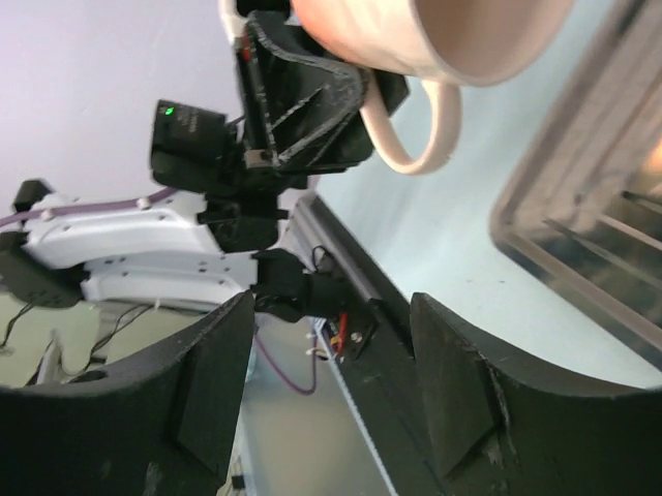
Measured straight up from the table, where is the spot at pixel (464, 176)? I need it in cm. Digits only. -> 0.0
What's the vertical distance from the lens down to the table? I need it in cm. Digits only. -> 30.8
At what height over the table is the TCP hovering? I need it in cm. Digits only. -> 23.8
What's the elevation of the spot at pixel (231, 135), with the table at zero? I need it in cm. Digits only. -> 25.4
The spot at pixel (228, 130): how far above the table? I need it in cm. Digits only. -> 25.6
